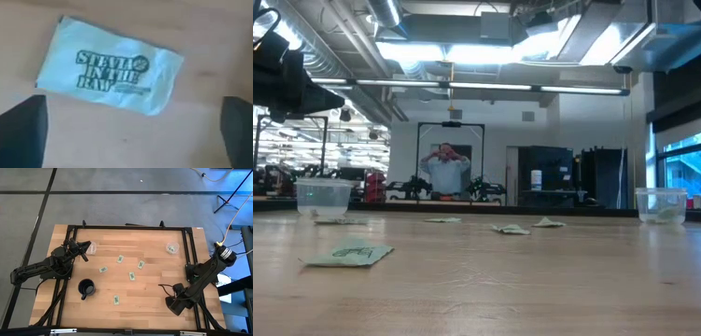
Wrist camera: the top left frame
is the sachet @ (108, 80) over 60 millimeters wide
Yes or no? Answer: no
Depth estimate for the sachet @ (108, 80), please. Measure in mm. A rough figure will do. Number only. Answer: 149
How big is the sachet @ (108, 80) along its longest side, in mm? A rough figure will do. Number only. Answer: 58
